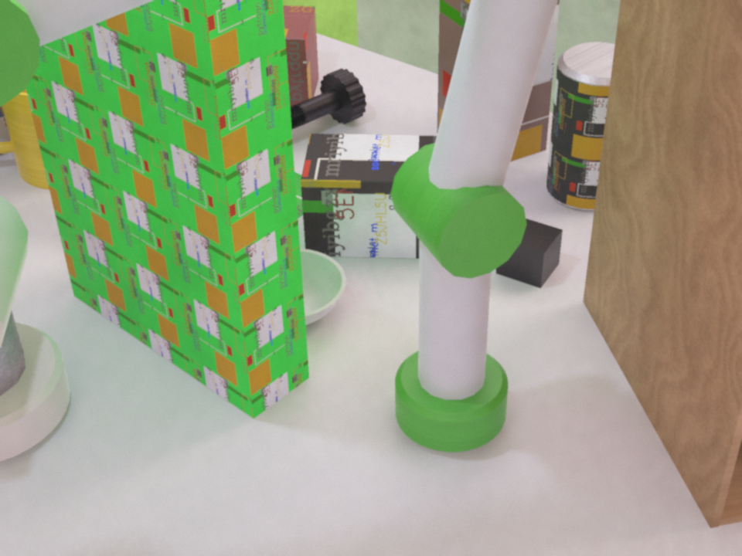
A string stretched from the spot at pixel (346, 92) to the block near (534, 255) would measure two hundred seventy-one millimetres.
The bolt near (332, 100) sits one thousand twenty-two millimetres from the camera.
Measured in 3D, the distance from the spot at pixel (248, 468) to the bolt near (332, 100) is four hundred thirteen millimetres.
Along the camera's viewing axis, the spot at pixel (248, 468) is seven hundred nineteen millimetres out.
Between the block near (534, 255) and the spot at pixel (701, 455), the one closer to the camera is the spot at pixel (701, 455).
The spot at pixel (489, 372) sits seven hundred thirty-three millimetres from the camera.
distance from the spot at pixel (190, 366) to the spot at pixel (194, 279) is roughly eighty-seven millimetres
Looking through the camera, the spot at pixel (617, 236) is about seven hundred fifty-four millimetres away.
